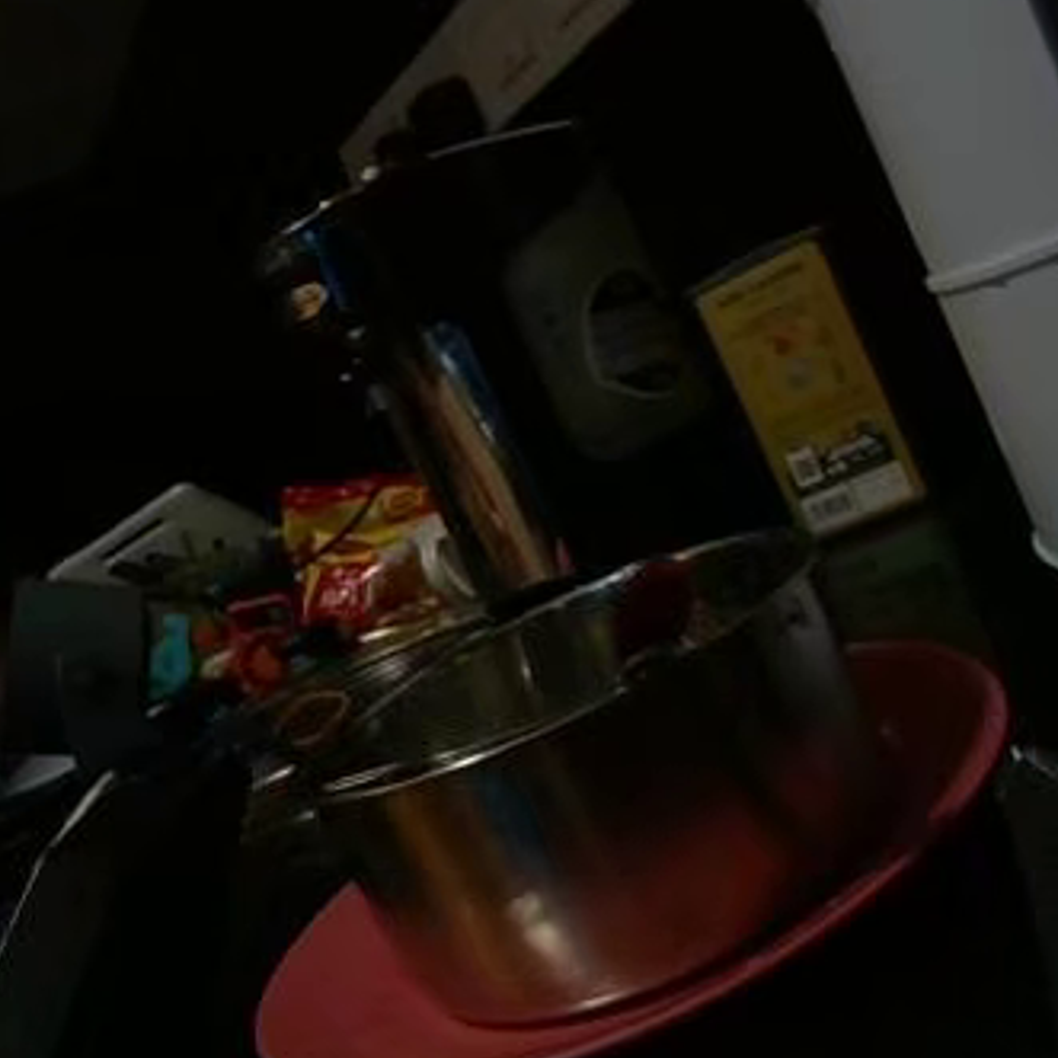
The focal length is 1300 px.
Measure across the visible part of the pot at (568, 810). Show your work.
Real size ≈ 12.6 cm
Edges: (370, 900), (848, 684)
Size in pixels = √((848 - 370)² + (900 - 684)²) = 525 px
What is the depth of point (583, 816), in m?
0.28
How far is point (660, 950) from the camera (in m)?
0.28
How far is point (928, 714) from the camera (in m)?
0.35
